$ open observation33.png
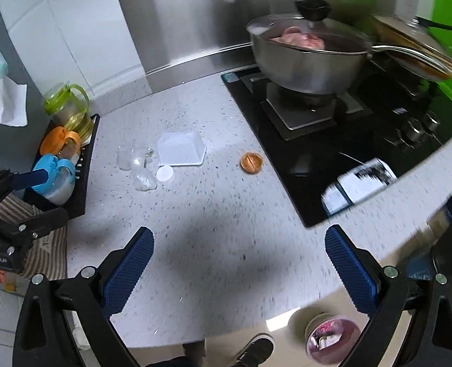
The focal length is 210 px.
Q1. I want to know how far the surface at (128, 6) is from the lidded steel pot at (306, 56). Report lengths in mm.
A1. 390

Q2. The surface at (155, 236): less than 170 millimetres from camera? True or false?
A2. False.

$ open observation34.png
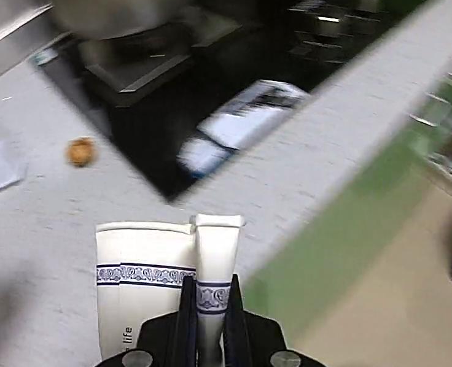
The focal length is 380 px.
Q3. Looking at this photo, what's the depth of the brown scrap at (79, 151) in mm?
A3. 392

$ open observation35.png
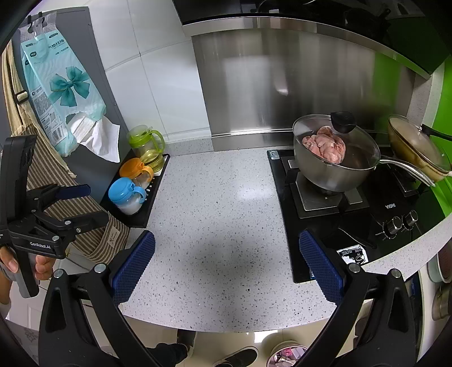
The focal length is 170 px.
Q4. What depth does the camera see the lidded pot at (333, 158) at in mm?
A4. 320

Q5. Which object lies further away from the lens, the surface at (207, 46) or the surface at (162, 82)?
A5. surface at (162, 82)

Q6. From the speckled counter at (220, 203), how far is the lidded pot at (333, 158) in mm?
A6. 299

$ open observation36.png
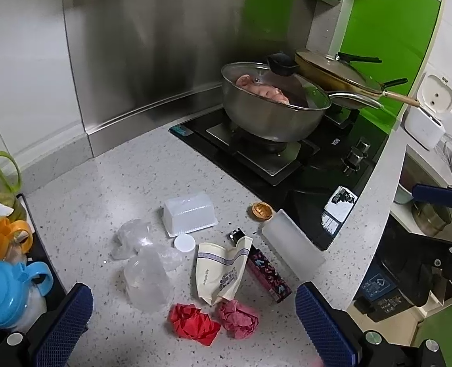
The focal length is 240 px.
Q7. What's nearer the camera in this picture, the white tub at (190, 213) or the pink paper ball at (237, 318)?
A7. pink paper ball

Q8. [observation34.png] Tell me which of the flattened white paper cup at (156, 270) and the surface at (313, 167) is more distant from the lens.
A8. surface at (313, 167)

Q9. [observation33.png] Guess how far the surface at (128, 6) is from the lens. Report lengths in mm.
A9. 290

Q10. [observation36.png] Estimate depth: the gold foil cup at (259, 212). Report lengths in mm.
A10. 419

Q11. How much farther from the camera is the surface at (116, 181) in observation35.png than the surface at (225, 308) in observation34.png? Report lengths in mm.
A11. 328

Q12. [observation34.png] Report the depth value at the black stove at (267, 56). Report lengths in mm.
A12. 453

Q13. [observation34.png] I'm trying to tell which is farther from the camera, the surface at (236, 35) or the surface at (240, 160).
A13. surface at (236, 35)

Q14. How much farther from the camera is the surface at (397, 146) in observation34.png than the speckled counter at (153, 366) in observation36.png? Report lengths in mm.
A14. 215

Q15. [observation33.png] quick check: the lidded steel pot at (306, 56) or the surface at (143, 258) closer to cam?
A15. surface at (143, 258)

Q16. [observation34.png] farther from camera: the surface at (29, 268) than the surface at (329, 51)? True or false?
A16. False.

